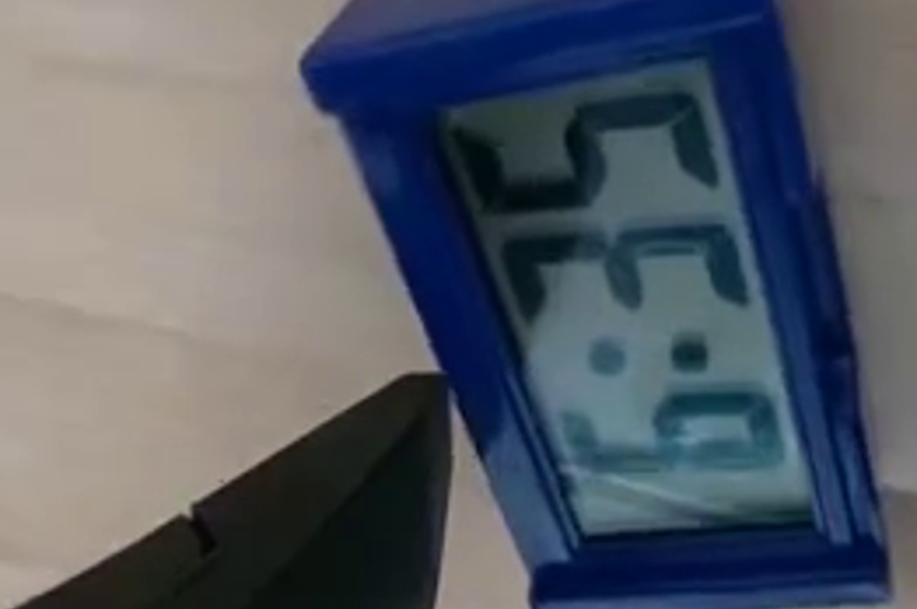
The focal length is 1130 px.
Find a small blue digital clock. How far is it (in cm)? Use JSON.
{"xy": [554, 78], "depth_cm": 7.9}
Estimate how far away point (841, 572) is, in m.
0.101
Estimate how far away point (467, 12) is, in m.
0.080
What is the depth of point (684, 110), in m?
0.083
